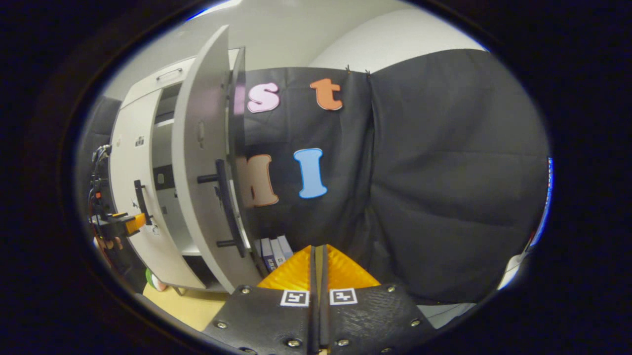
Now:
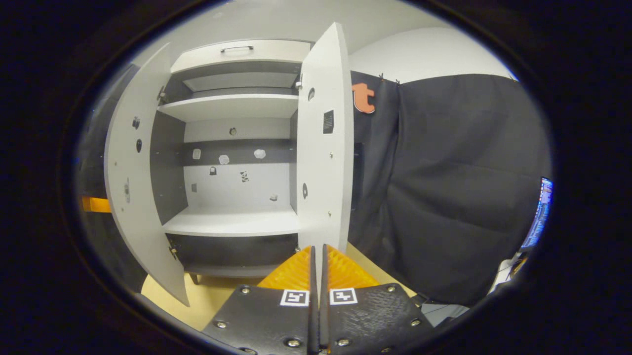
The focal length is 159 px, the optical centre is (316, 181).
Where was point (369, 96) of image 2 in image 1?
[334, 92]
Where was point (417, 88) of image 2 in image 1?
[389, 75]
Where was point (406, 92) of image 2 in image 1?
[377, 81]
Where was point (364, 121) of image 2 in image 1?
[330, 119]
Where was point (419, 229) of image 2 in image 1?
[411, 231]
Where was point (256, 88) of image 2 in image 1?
hidden
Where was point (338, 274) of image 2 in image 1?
on the gripper
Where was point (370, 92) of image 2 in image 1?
[334, 87]
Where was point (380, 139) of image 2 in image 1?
[352, 136]
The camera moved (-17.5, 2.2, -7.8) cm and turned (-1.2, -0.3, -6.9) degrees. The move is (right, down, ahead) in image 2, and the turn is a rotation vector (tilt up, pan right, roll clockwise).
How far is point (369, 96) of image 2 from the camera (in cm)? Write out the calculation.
Same point in image 1: (334, 92)
Lens distortion: too large to triangulate
Estimated depth ≈ 93.5 cm
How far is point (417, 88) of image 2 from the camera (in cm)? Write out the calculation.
Same point in image 1: (389, 75)
Lens distortion: too large to triangulate
Estimated depth ≈ 82.3 cm
